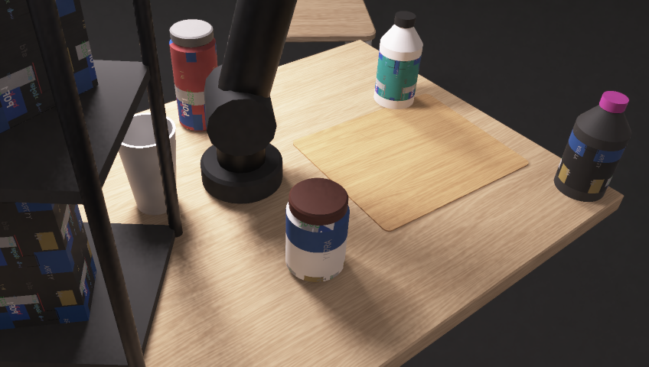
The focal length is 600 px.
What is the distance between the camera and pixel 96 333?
0.583 metres

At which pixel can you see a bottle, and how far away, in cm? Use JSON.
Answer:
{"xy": [594, 149], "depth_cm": 74.1}

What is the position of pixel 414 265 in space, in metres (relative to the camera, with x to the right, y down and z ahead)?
(0.103, 0.094, 0.688)

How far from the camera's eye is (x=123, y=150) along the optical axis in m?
0.662

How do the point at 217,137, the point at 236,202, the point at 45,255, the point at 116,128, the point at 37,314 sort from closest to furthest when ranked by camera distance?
1. the point at 116,128
2. the point at 45,255
3. the point at 37,314
4. the point at 217,137
5. the point at 236,202

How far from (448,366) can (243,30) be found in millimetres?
1271

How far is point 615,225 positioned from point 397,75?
1.545m

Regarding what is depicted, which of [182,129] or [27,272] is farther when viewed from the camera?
[182,129]

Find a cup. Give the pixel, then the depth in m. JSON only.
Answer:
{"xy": [145, 163], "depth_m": 0.670}

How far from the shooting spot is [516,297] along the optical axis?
6.029 feet

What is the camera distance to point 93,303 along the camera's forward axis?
0.610m

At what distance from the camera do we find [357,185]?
79.0cm

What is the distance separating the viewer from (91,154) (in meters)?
0.400

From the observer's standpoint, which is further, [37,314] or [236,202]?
[236,202]

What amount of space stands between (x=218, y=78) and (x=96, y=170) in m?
0.321

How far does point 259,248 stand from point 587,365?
1.325 m

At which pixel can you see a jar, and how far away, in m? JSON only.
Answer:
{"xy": [316, 229], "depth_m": 0.606}

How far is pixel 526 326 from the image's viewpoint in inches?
69.01

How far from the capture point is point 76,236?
57.0 centimetres

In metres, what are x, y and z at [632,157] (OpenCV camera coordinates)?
(1.240, -0.103, 2.426)
